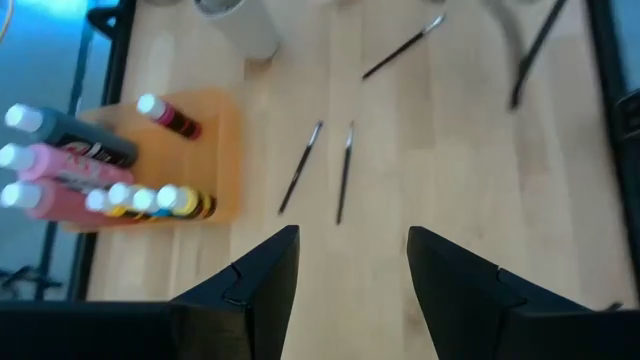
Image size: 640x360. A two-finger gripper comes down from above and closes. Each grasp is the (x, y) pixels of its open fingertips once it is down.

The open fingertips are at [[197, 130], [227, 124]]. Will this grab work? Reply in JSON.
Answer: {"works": false, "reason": "too_narrow"}

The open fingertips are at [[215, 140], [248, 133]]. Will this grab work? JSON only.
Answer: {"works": true}

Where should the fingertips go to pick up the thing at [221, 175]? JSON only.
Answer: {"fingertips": [[217, 128], [247, 127]]}

